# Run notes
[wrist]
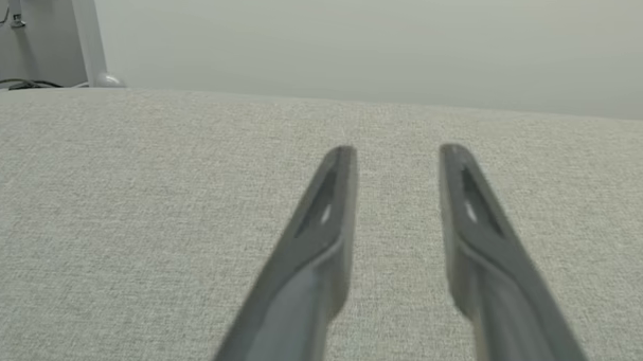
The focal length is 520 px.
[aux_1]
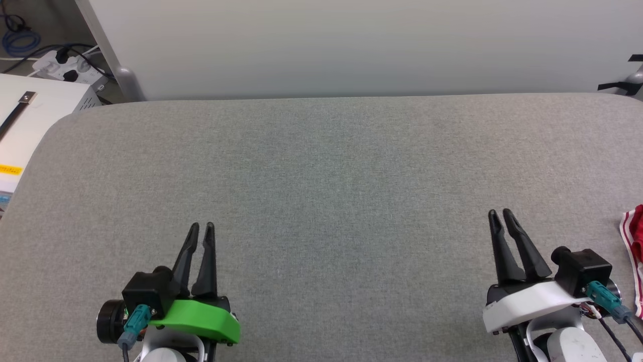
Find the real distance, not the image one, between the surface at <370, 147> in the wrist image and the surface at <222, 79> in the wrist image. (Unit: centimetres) 39.7
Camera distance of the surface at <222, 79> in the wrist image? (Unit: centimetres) 71.2
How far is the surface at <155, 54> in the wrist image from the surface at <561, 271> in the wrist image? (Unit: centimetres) 59.7
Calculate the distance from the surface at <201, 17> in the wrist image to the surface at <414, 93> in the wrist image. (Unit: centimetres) 29.7
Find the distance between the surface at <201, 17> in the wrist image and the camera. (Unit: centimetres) 66.2
